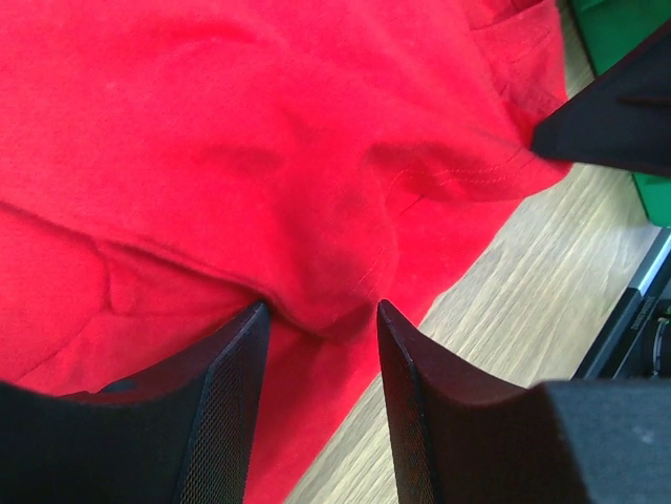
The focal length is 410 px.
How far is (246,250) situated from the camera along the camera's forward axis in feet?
0.453

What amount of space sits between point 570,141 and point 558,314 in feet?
0.426

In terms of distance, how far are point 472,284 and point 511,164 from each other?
0.069 m

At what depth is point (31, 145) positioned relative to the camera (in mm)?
110

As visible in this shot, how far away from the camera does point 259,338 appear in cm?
13.0

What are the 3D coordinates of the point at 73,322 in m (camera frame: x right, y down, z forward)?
(-0.081, 0.020, 0.125)

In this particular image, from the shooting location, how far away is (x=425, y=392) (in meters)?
0.072

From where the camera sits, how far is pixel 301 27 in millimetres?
144

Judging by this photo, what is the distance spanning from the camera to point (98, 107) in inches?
4.70

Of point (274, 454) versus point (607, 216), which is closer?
point (274, 454)

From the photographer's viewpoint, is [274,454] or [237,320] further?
[274,454]

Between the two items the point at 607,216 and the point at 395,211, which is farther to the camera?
the point at 607,216

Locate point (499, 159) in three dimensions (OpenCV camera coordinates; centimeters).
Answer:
(6.4, -3.9, 16.1)

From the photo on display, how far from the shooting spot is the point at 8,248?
0.116 metres

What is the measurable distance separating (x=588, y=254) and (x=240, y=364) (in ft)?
0.810

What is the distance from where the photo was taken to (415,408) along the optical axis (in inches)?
3.06

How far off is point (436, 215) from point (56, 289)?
0.145 meters

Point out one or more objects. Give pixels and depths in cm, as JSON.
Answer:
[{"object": "red t-shirt", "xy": [315, 189], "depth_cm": 14.4}]
